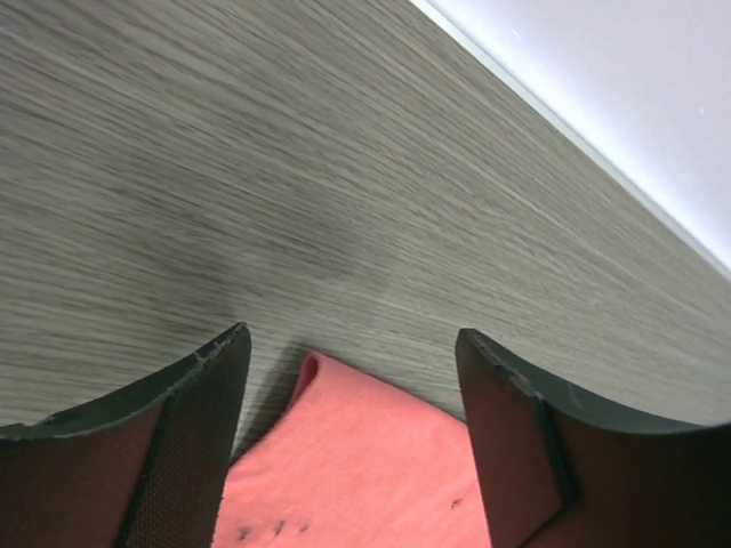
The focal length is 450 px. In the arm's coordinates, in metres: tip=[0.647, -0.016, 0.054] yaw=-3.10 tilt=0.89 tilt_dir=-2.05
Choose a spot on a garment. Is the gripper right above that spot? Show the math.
Garment: pixel (363, 465)
Spot straight below the gripper: (317, 314)
Gap right in the image ≈ 0.023 m
Gap up in the image ≈ -0.072 m
Image right, in the arm's axes = (cos(yaw), sin(yaw)) = (cos(-3.10), sin(-3.10)) = (-0.999, -0.042)
Image up, in the arm's axes = (-sin(yaw), cos(yaw)) = (0.042, -0.999)
Move = gap right × image right + gap up × image up = 0.023 × (-0.999, -0.042) + (-0.072) × (0.042, -0.999) = (-0.026, 0.071) m
Target = tip + move = (0.647, -0.016) + (-0.026, 0.071) = (0.621, 0.055) m
Length of the move = √((-0.026)² + 0.071²) = 0.076 m
Lined up (within 0.02 m)? 0.076 ≥ 0.02, so no
